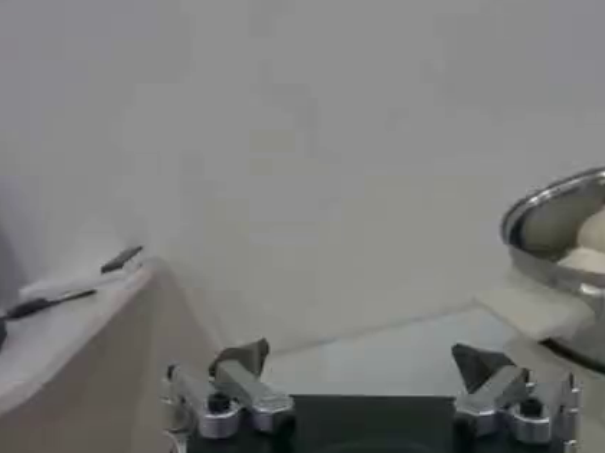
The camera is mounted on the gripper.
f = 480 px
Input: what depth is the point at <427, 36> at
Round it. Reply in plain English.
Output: Looks like 62 centimeters.
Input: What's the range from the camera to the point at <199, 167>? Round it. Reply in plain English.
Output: Maybe 71 centimeters.
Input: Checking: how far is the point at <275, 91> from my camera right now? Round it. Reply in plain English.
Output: Looks like 67 centimeters.
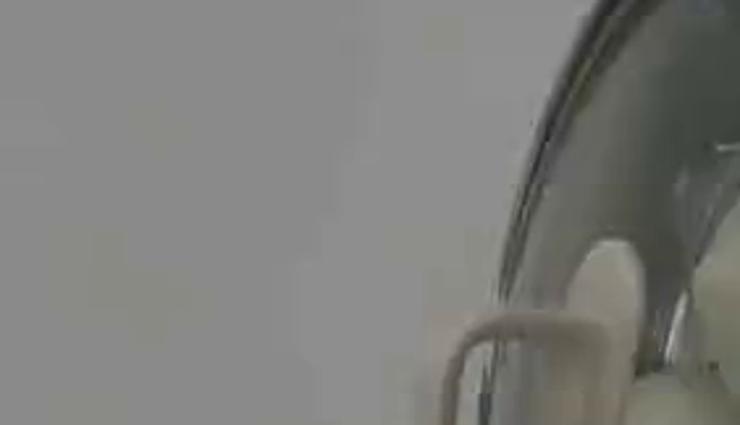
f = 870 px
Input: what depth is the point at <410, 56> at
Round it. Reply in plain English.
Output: Looks like 53 centimeters.
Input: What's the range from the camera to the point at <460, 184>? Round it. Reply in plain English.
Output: Maybe 54 centimeters.
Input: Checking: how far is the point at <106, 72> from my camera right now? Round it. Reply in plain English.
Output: Looks like 50 centimeters.
